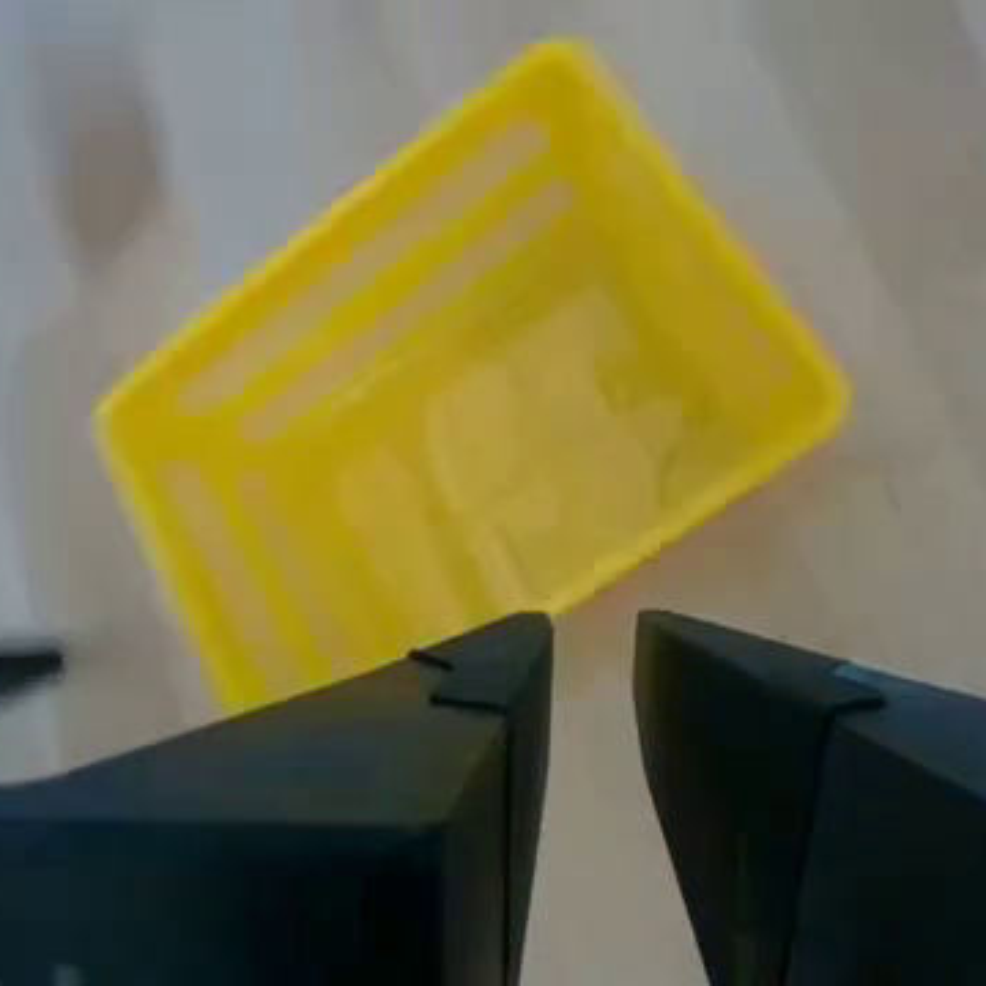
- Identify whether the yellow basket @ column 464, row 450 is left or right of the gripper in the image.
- The answer is left.
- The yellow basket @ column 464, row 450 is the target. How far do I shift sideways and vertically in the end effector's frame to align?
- It's 0.026 m to the left and 0.023 m down in the gripper's frame.
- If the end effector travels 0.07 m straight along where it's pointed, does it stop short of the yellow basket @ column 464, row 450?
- Yes.
